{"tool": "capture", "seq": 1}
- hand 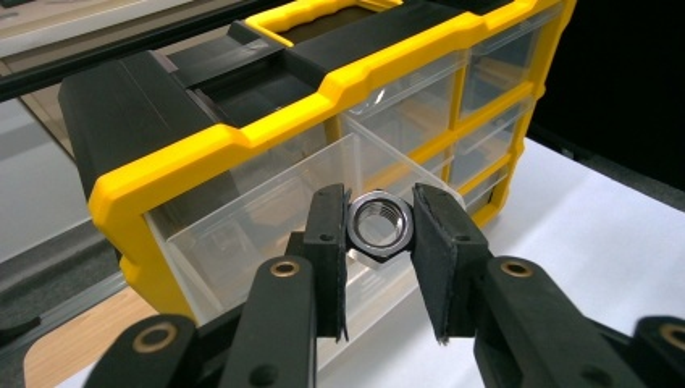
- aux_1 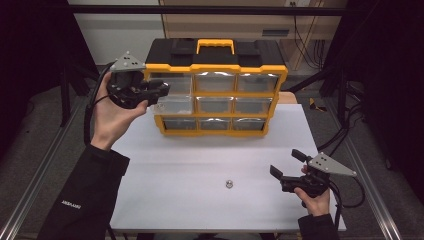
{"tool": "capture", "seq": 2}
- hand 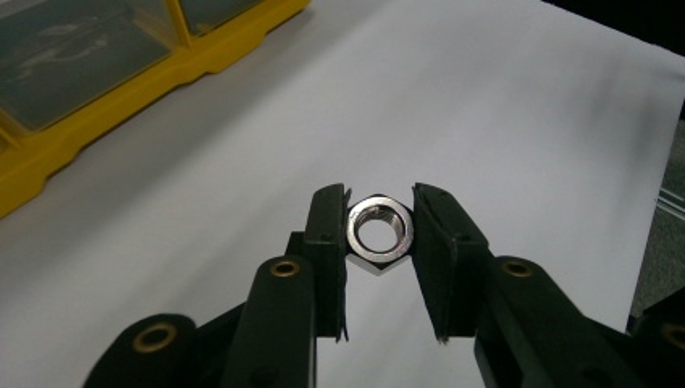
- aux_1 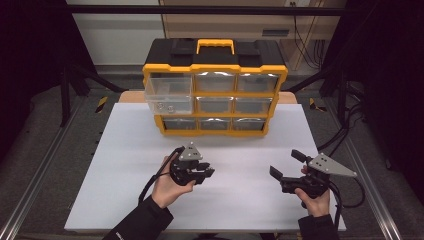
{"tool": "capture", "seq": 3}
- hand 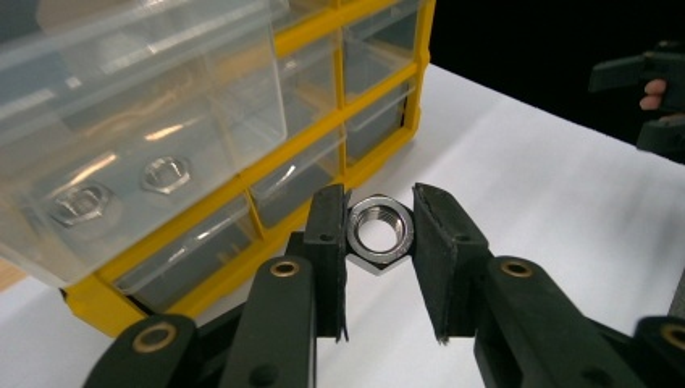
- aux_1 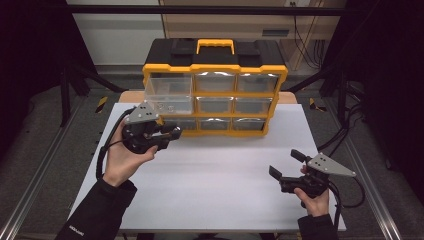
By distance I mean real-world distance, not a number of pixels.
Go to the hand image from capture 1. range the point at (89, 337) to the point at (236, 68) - 45.3 cm
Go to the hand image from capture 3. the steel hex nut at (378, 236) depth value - 38.7 cm
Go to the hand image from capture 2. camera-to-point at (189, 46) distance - 24.8 cm
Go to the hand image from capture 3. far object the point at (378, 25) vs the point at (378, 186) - The point at (378, 186)
